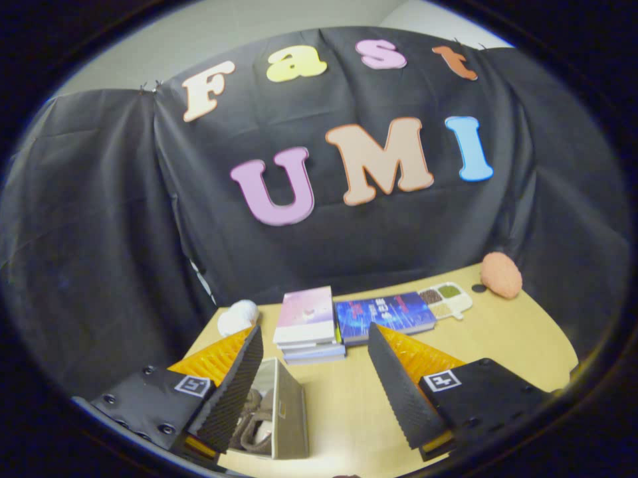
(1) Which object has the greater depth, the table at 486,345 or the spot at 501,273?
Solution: the spot at 501,273
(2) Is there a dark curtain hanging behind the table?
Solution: Yes, a dark curtain hangs behind the table.
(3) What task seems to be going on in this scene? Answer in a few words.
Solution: Handling objects on a table
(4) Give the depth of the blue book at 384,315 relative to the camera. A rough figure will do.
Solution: 535 mm
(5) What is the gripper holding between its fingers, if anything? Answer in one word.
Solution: Nothing
